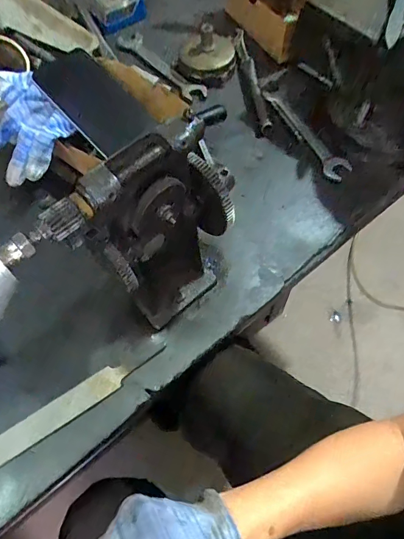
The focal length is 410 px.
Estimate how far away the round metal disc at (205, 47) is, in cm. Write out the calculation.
Opposite edges: (177, 56), (235, 56)
Physical size across the view ≈ 7.7 cm
Apparent size = 235 - 177 = 58 px
Depth = focal length * physical size / apparent size = 410 * 7.7 / 58 = 54.4 cm
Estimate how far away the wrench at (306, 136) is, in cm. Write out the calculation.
Opposite edges: (263, 91), (344, 171)
Physical size across the view ≈ 14.3 cm
Apparent size = sqrt((344 - 263)^2 + (171 - 91)^2) = 114 px
Depth = focal length * physical size / apparent size = 410 * 14.3 / 114 = 51.4 cm
